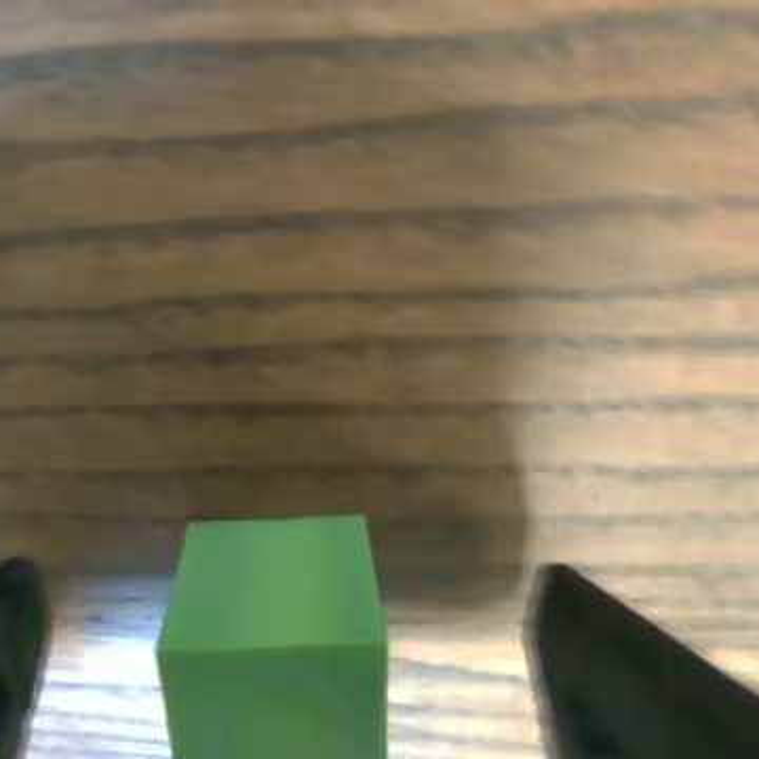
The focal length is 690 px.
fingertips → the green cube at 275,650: 0.03 m.
